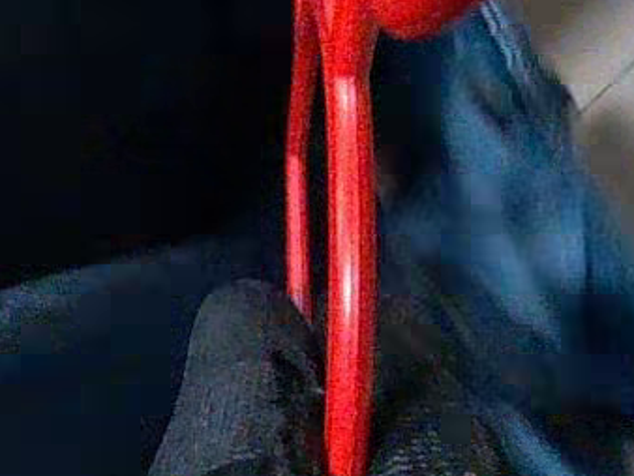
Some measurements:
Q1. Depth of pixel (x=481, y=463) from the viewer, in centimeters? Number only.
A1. 6.4

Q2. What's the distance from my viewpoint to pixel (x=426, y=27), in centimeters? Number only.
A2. 5.7

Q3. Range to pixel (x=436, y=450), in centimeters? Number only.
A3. 6.4

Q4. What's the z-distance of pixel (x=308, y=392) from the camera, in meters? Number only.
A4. 0.068

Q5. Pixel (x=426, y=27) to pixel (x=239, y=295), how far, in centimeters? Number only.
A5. 4.0

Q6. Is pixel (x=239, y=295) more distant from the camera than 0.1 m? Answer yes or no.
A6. no

